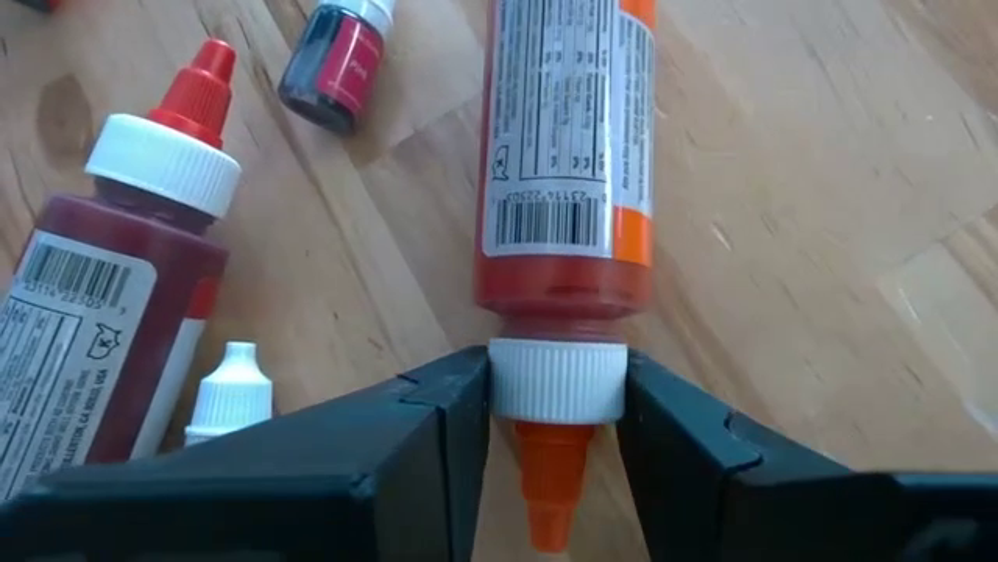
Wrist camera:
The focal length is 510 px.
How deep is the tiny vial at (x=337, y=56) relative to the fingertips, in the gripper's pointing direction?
1.3 in.

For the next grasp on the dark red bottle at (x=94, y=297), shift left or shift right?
Left.

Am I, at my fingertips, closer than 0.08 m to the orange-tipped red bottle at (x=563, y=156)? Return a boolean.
True

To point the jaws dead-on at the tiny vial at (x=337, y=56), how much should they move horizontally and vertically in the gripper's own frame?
Left: 2.0 in, up: 2.5 in.

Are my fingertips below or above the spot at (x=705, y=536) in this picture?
Above.

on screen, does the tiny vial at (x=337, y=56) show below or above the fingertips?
Above.

